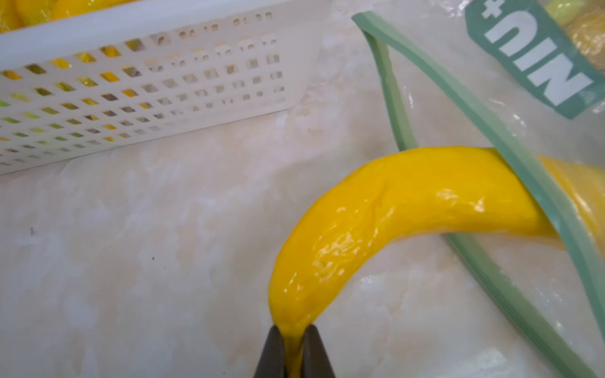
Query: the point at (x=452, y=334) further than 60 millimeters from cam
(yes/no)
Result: Yes
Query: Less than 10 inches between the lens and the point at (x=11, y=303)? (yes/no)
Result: Yes
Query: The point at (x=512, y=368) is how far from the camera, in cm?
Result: 13.1 centimeters
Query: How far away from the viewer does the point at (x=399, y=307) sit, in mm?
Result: 143 millimeters
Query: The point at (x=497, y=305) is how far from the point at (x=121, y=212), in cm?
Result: 22.7 centimeters
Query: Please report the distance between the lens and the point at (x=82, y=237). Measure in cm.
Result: 17.1 centimeters
